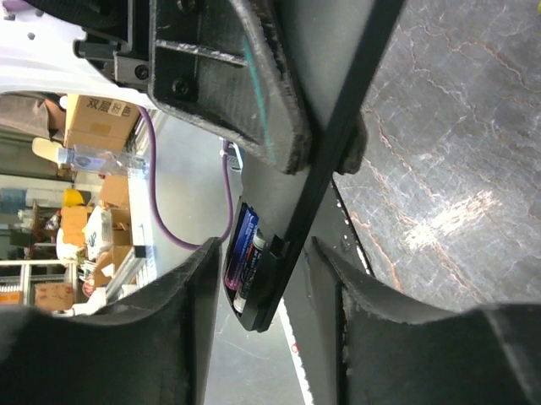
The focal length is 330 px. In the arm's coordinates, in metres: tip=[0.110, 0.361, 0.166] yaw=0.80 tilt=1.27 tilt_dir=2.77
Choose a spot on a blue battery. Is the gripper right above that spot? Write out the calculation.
Blue battery: pixel (239, 253)
Going straight down, the gripper lands at: (264, 243)
Gap right in the picture ≈ 0.008 m (as if seen from straight overhead; perspective puts the point's pixel left of the landing spot)
Gap up in the picture ≈ -0.005 m
Picture right, in the arm's axes = (cos(yaw), sin(yaw)) = (cos(0.80), sin(0.80)) = (0.697, 0.717)
Picture up, in the arm's axes = (-sin(yaw), cos(yaw)) = (-0.717, 0.697)
Move = gap right × picture right + gap up × picture up = 0.008 × (0.697, 0.717) + (-0.005) × (-0.717, 0.697) = (0.009, 0.002) m
Target = tip + move = (0.110, 0.361) + (0.009, 0.002) = (0.119, 0.363) m
Length of the move = √(0.009² + 0.002²) = 0.009 m
Lined up (within 0.02 m)? 0.009 < 0.02, so yes
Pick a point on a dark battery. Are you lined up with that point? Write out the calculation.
Dark battery: pixel (258, 242)
Going straight down, the gripper lands at: (264, 243)
Gap right in the picture ≈ 0.023 m
Gap up in the picture ≈ -0.002 m
Picture right, in the arm's axes = (cos(yaw), sin(yaw)) = (cos(0.80), sin(0.80)) = (0.697, 0.717)
Picture up, in the arm's axes = (-sin(yaw), cos(yaw)) = (-0.717, 0.697)
Move = gap right × picture right + gap up × picture up = 0.023 × (0.697, 0.717) + (-0.002) × (-0.717, 0.697) = (0.017, 0.015) m
Target = tip + move = (0.110, 0.361) + (0.017, 0.015) = (0.127, 0.376) m
Length of the move = √(0.017² + 0.015²) = 0.023 m
Lined up (within 0.02 m)? 0.023 ≥ 0.02, so no
